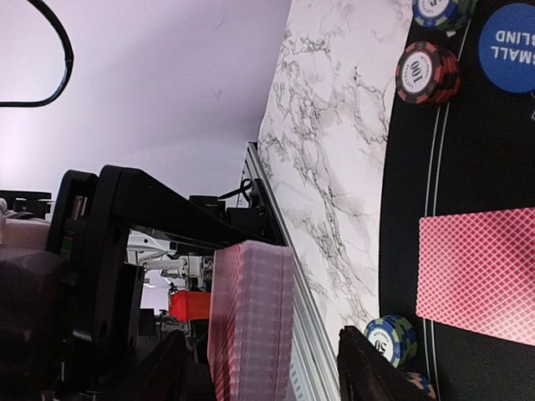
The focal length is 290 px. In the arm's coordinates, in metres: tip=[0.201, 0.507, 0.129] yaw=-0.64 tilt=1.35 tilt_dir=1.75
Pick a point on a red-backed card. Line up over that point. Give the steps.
Red-backed card: pixel (476, 276)
Spot straight below the gripper: (263, 344)
Offset right in the picture ≈ 0.014 m
Offset up in the picture ≈ 0.016 m
Picture right, in the arm's axes = (cos(yaw), sin(yaw)) = (cos(-0.64), sin(-0.64)) = (0.802, -0.597)
Picture up, in the arm's axes = (-sin(yaw), cos(yaw)) = (0.597, 0.802)
Move = offset right · picture right + offset up · picture up = 0.014 · (0.802, -0.597) + 0.016 · (0.597, 0.802) = (0.021, 0.004) m
Target = tip + move = (0.201, 0.507) + (0.021, 0.004) = (0.222, 0.511) m
Distance to move = √(0.021² + 0.004²) = 0.021 m
Lined up before moving (within 0.02 m)? 0.021 ≥ 0.02, so no
